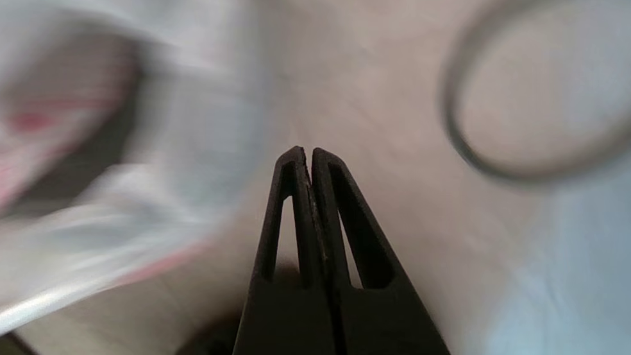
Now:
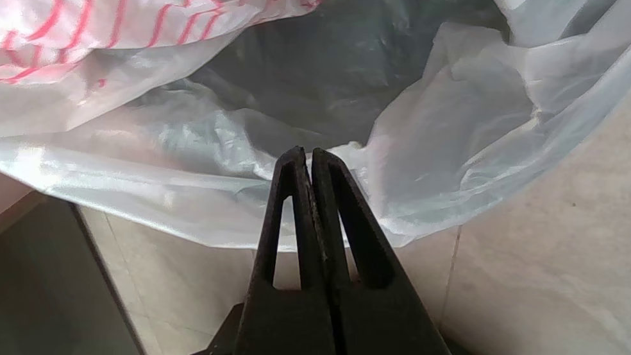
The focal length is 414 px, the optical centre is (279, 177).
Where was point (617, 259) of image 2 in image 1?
[448, 193]
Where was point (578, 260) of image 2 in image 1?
[422, 205]
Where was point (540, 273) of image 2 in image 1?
[402, 225]
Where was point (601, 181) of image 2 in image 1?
[405, 138]
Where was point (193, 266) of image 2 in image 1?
[125, 330]
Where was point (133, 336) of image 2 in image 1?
out of view
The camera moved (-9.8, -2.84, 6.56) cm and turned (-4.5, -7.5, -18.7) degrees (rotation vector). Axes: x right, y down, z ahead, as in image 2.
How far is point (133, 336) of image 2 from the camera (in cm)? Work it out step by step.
In image 1: out of view, so can't triangulate
Estimated depth ≈ 103.6 cm
